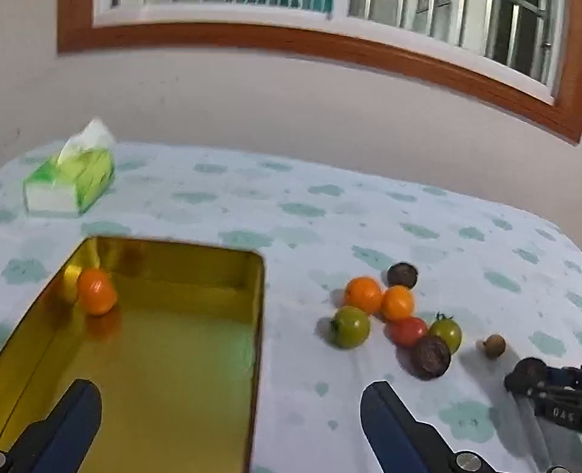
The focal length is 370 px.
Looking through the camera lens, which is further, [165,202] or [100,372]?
[165,202]

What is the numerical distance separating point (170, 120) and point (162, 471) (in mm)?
901

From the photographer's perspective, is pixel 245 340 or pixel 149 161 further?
pixel 149 161

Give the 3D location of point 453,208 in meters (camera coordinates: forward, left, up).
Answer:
(0.692, -0.328, 0.062)

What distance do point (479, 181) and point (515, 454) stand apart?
33.95 inches

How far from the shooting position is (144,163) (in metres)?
0.641

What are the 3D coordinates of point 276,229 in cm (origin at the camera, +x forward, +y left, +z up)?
(48.8, 1.9, 0.9)

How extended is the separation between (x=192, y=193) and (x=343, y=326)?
13.42 inches

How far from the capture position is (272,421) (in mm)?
242

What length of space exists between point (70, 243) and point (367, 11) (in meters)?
0.999

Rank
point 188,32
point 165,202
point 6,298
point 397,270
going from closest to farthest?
point 6,298
point 397,270
point 165,202
point 188,32

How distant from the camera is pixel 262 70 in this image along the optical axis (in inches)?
33.97

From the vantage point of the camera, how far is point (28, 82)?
2.806 feet

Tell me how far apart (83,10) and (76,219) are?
793mm

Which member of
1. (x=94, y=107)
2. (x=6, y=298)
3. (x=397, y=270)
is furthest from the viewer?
(x=94, y=107)

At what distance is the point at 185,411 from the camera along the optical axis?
0.235 metres

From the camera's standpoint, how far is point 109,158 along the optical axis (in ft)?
1.731

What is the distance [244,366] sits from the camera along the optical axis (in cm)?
28.2

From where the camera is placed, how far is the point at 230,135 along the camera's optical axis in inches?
37.00

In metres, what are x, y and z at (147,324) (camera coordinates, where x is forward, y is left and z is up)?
(0.301, 0.125, -0.076)

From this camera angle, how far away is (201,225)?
0.469 m

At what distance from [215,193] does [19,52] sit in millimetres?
897

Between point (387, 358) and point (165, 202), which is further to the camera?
point (165, 202)
